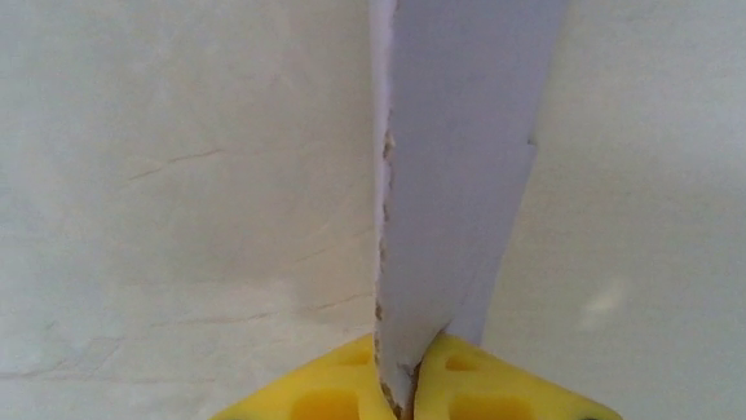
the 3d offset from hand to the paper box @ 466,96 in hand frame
Right 0.4 in / up 1.8 in / forward 0.6 in.
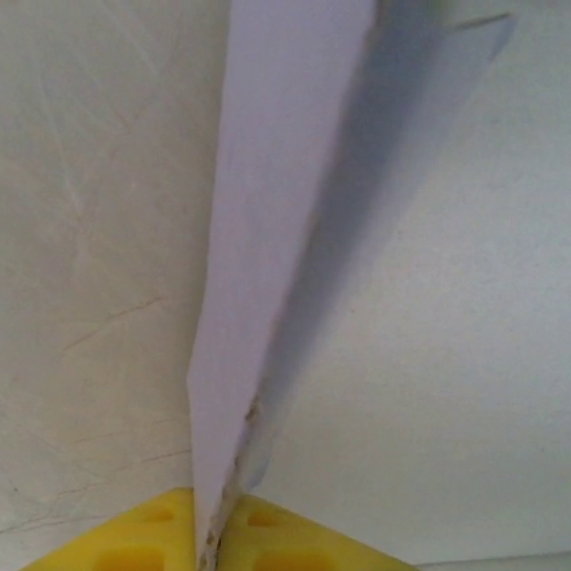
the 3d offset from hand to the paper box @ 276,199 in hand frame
Right 0.3 in / up 2.3 in / back 0.4 in.
